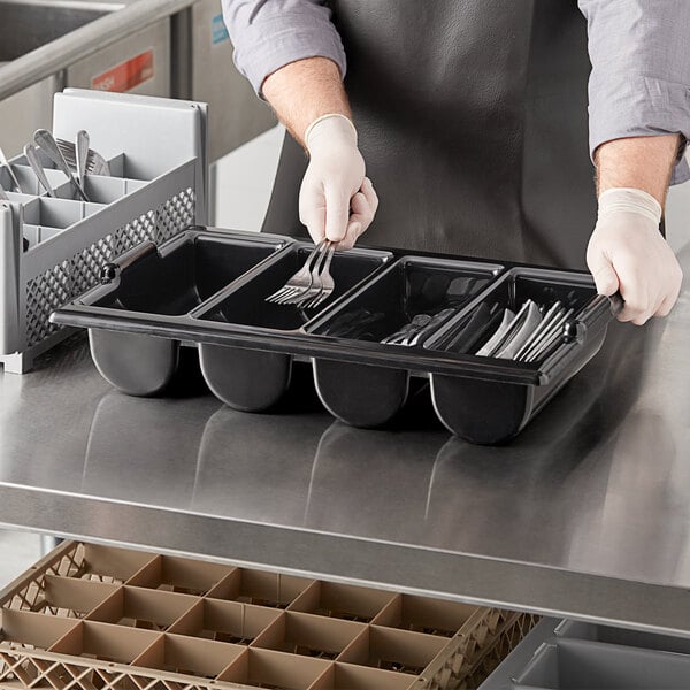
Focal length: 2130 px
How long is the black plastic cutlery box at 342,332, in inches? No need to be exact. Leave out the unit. 19
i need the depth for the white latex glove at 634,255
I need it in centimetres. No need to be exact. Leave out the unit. 198
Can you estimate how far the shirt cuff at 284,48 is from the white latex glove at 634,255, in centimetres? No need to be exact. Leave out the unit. 58
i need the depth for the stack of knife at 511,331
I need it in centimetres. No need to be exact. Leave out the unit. 197
